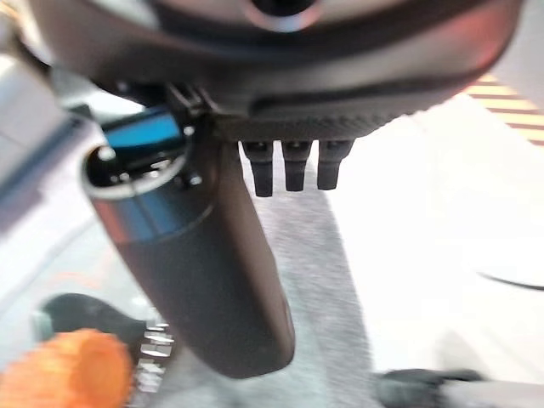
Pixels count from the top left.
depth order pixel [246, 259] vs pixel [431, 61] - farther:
pixel [246, 259]
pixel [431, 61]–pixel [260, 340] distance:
87 mm
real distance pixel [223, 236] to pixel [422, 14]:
55 mm
